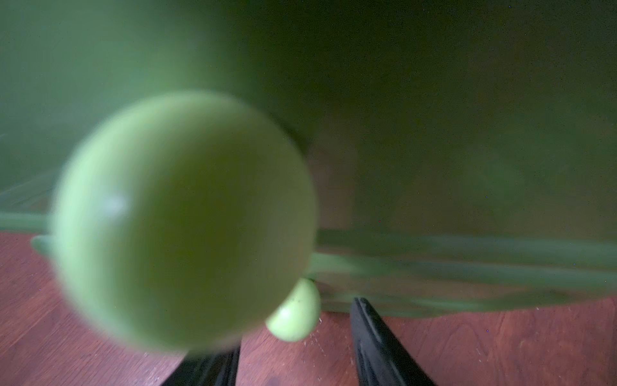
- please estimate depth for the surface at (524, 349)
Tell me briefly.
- That's 15.9 cm.
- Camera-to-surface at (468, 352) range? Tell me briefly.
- 16.0 cm or so.
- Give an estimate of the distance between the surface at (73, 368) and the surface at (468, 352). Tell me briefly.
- About 30.8 cm, straight-line.
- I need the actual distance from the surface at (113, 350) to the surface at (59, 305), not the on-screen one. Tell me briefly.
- Close to 7.5 cm.
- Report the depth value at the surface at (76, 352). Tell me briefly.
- I'd estimate 17.8 cm.
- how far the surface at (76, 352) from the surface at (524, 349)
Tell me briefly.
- Approximately 35.1 cm.
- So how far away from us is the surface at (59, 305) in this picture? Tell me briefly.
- Around 19.8 cm.
